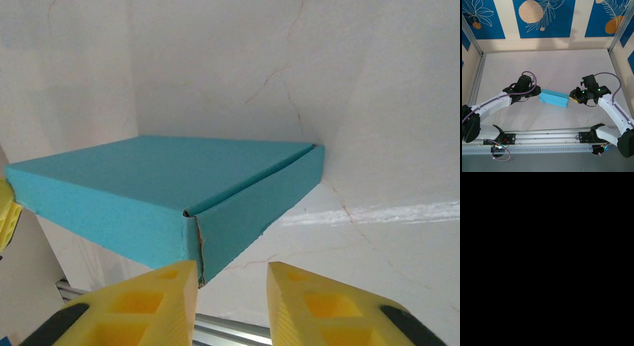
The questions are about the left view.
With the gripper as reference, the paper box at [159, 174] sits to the left.
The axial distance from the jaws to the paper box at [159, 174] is 2.6 in.
